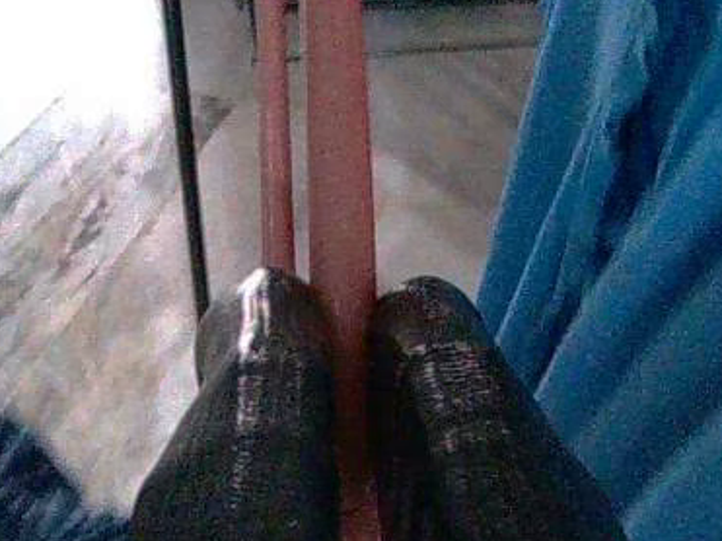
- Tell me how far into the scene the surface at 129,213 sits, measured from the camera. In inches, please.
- approximately 41 in
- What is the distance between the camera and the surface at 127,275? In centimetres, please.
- approximately 97 cm
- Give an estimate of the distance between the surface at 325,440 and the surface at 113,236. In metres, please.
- approximately 0.99 m
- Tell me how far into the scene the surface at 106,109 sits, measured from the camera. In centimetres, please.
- approximately 116 cm
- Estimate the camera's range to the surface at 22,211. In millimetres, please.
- approximately 1032 mm
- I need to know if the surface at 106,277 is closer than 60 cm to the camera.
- no
